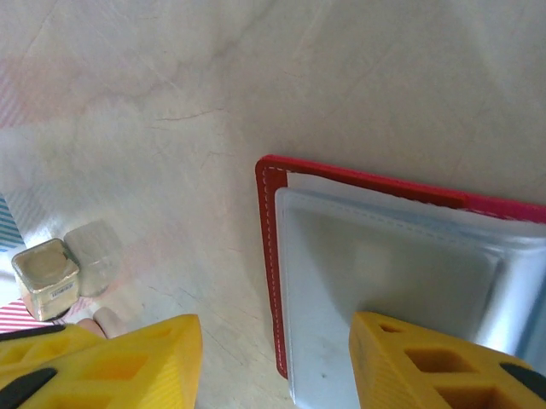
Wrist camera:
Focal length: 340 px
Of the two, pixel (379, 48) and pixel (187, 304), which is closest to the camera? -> Pixel (379, 48).
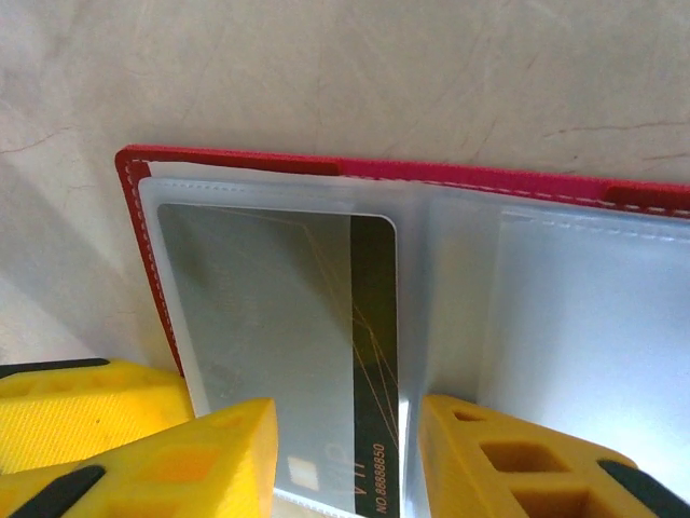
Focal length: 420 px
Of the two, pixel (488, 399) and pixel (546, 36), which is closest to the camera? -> Pixel (546, 36).
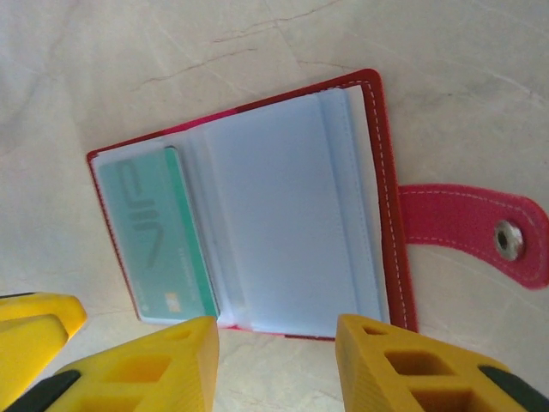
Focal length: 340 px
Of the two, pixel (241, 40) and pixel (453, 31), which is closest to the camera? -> Pixel (453, 31).
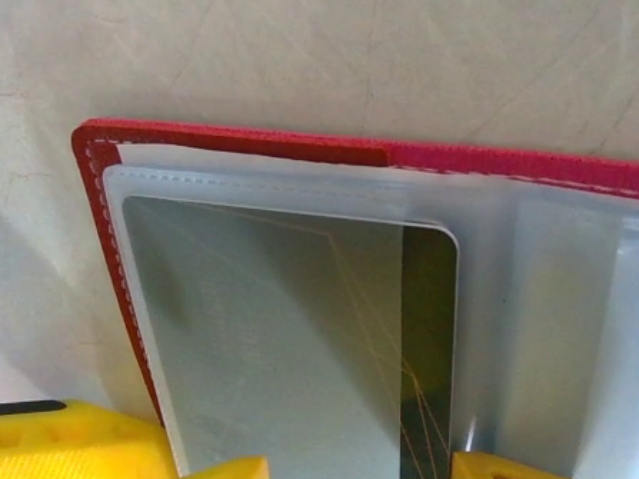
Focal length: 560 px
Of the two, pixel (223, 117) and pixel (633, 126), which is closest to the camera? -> Pixel (633, 126).
